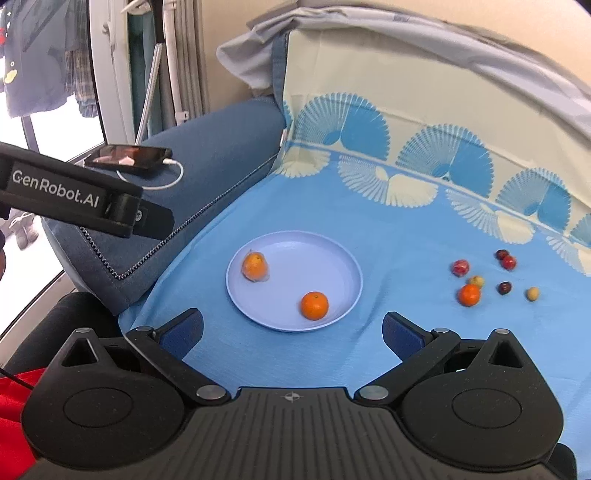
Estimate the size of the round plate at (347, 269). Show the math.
True span ≈ 20.1 cm
Edges: (226, 281), (362, 281)
Span in pixels = 362 - 226 = 136 px
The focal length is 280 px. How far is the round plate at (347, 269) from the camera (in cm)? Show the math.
Depth = focal length × true span / span in pixels = 280 × 20.1 / 136 = 41.4 cm
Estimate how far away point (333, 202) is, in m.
0.610
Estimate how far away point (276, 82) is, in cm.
70.5
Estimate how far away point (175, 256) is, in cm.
43.4
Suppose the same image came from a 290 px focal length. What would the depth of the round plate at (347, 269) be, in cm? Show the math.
Depth = focal length × true span / span in pixels = 290 × 20.1 / 136 = 42.9 cm
